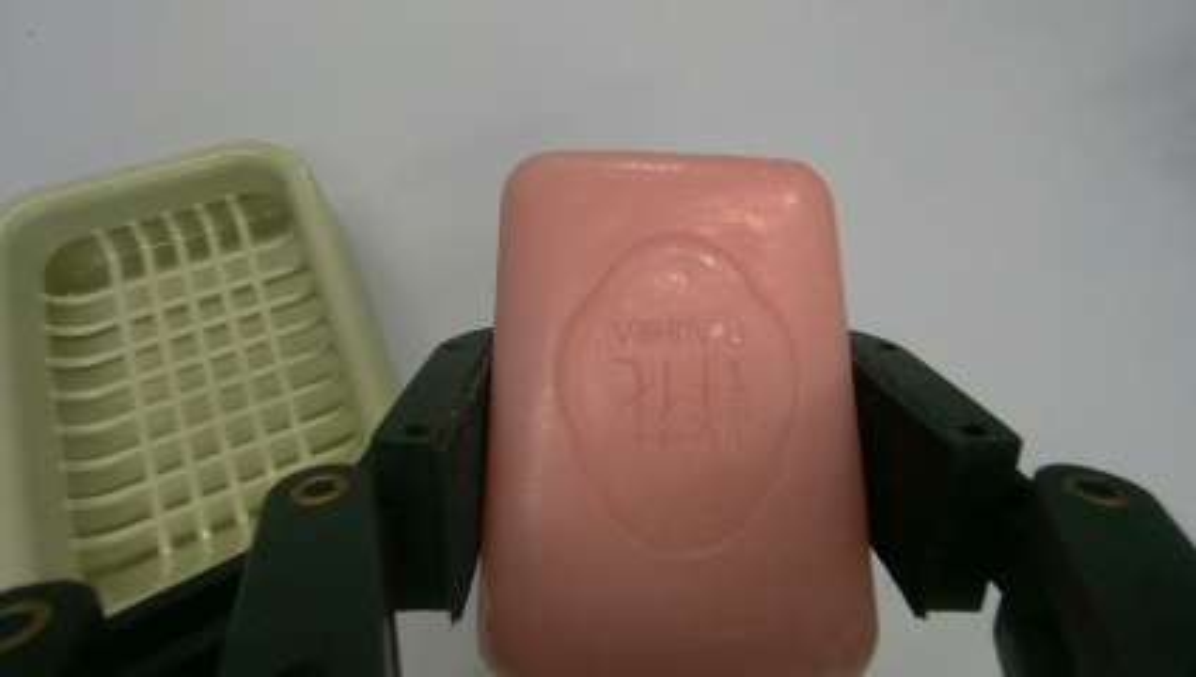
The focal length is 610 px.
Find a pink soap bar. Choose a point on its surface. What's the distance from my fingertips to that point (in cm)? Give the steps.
Where the fingertips would meet: at (650, 379), depth: about 11.4 cm
Pink soap bar: at (678, 562), depth: about 6.9 cm
Ahead = object depth - fingertip depth = 6.9 - 11.4 = -4.5 cm
Right of the fingertips: about -0.1 cm
Down from the fingertips: about 1.8 cm
Distance = sqrt(ahead^2 + right^2 + down^2) = sqrt((-4.5)^2 + (-0.1)^2 + 1.8^2) = 4.8 cm
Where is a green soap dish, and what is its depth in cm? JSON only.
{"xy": [196, 379], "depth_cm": 16.2}
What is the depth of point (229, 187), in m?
0.178
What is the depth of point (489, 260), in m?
0.204
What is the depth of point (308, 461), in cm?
15.6
